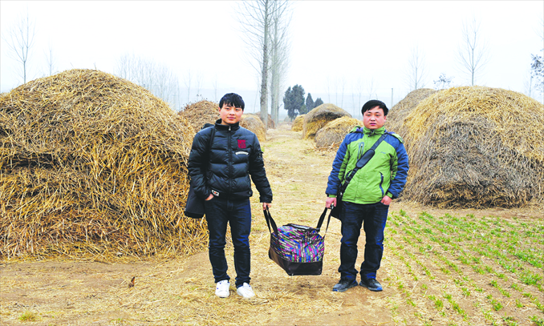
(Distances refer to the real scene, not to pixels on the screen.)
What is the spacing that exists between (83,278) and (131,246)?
2.68ft

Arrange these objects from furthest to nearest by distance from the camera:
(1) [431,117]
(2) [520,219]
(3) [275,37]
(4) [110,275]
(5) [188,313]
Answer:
(3) [275,37] > (1) [431,117] > (2) [520,219] > (4) [110,275] > (5) [188,313]

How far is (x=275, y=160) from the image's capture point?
15594 mm

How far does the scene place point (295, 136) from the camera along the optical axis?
97.8 feet

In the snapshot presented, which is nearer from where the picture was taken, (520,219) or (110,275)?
(110,275)

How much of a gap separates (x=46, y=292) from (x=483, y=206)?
26.0ft

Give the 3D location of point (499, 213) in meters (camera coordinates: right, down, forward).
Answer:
(4.51, 1.00, 7.79)

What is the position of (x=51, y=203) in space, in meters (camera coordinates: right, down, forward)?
(-2.88, 0.52, 5.13)

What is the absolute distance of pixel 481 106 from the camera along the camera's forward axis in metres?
9.16

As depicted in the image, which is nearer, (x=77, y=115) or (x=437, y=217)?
(x=77, y=115)

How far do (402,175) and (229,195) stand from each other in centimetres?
173

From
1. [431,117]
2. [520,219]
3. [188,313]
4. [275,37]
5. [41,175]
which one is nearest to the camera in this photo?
[188,313]

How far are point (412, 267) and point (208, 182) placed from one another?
2.88 m

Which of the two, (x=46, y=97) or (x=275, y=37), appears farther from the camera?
(x=275, y=37)

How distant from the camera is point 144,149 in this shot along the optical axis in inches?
216

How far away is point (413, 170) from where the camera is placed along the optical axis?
30.1 feet

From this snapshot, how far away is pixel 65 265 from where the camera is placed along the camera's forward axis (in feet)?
15.4

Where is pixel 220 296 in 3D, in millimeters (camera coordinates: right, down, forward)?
(-511, 1323, 3873)

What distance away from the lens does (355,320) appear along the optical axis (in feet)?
11.5

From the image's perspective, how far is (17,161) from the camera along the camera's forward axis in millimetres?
5332

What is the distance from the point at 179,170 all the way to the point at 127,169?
71cm

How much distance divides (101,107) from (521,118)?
878 centimetres

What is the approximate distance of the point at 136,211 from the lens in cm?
523
